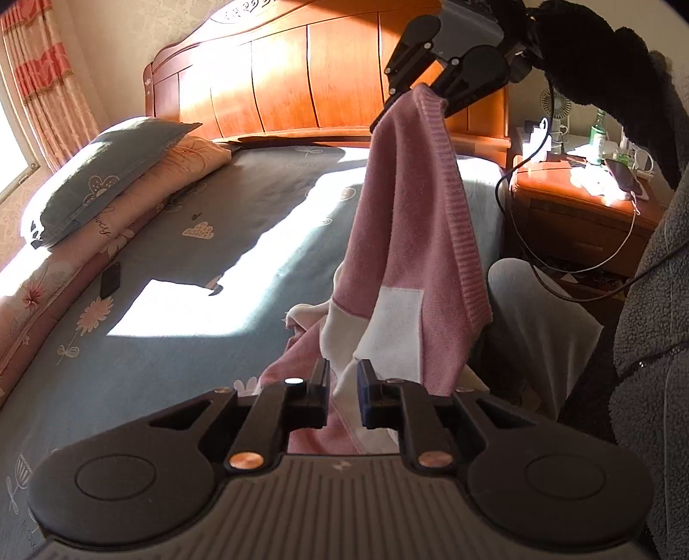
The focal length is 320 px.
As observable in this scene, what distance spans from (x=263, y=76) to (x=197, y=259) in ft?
2.532

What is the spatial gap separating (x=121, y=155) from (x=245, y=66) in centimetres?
59.2

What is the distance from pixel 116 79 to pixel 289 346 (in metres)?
2.352

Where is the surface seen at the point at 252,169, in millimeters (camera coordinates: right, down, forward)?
(-317, -433, 1067)

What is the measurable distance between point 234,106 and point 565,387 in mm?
1430

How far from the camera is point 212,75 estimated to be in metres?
1.091

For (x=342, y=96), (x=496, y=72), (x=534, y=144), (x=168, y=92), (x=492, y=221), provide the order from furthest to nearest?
(x=168, y=92) → (x=342, y=96) → (x=534, y=144) → (x=492, y=221) → (x=496, y=72)

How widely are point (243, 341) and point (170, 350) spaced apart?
0.168 m

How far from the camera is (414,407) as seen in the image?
0.080 meters

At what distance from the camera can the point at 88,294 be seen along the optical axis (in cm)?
77.9

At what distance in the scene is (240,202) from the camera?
91.5 centimetres

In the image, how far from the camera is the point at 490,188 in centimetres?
73.1

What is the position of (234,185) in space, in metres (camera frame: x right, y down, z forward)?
(-0.361, -0.358, 1.012)

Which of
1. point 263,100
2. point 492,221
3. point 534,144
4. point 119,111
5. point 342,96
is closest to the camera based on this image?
point 492,221

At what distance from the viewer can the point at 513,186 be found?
2.327ft

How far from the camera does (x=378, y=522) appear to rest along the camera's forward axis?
44 millimetres

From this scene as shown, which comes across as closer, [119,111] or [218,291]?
[218,291]

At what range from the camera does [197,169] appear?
106.3 cm

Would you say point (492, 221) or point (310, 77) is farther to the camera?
point (310, 77)

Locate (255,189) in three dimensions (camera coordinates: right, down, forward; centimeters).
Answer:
(-27.0, -31.9, 95.2)

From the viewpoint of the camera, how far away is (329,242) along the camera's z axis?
0.698 metres

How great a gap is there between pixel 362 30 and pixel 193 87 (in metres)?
0.882

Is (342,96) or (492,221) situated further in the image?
(342,96)
